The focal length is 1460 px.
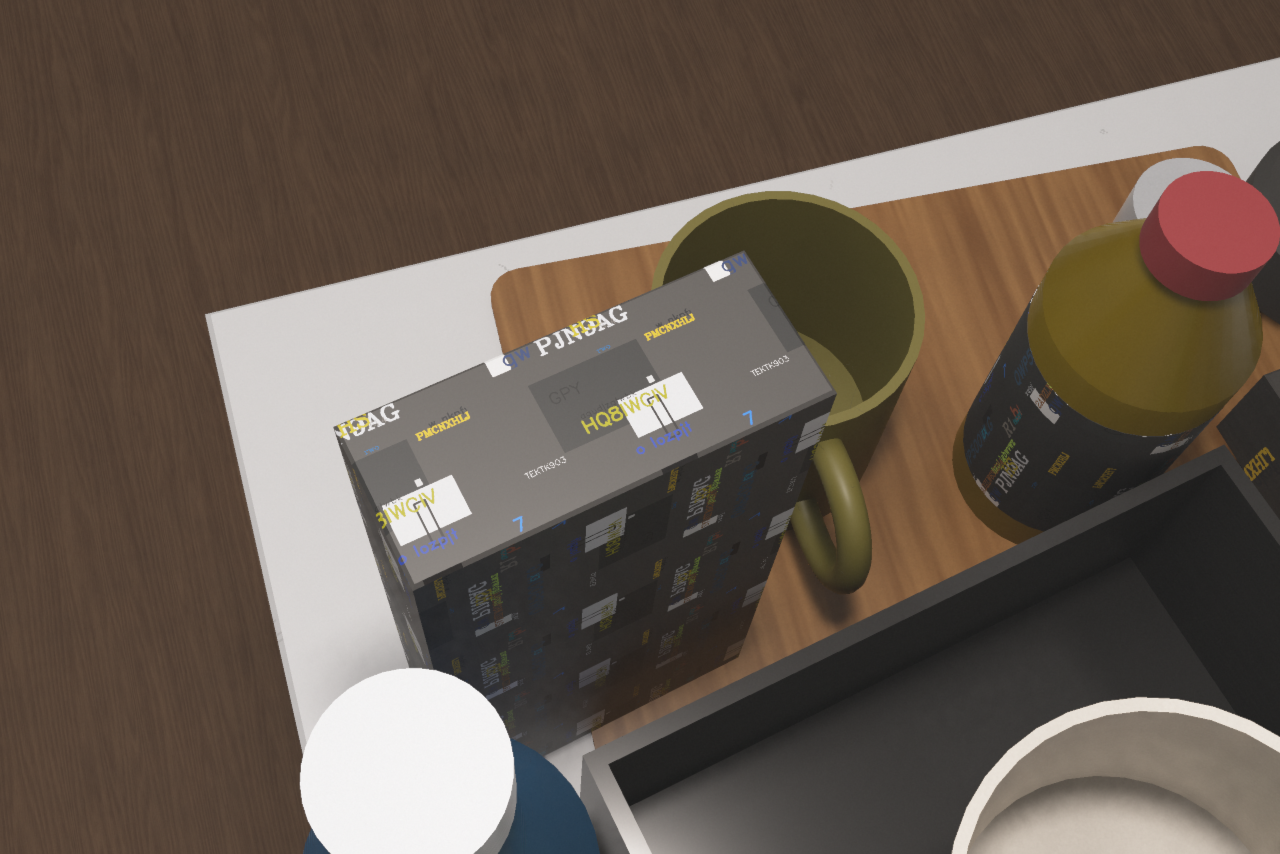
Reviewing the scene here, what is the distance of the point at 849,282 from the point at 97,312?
1.139 meters

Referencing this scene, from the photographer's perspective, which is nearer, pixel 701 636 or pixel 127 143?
pixel 701 636

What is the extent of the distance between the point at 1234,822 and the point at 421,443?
0.234m

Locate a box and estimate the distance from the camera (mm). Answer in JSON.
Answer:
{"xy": [594, 501], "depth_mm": 278}

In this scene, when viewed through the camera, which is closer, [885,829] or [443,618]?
[443,618]

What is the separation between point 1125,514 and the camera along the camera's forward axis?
1.321 ft

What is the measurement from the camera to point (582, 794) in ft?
1.304

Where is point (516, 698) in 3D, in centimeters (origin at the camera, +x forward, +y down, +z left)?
(36.7, 6.8, 3.1)

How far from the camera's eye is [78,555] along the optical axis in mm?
1317

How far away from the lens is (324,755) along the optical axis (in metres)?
0.207

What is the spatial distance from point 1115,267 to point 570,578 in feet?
0.559

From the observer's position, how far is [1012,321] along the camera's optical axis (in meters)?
0.512

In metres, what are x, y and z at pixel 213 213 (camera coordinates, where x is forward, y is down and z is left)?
(1.484, -0.217, 0.434)

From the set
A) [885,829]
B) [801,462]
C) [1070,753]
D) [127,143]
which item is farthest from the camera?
[127,143]

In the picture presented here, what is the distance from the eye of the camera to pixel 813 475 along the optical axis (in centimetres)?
43.4

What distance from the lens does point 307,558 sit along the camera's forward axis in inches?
18.23

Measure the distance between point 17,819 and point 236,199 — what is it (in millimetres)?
635

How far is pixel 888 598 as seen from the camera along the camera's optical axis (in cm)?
46.4
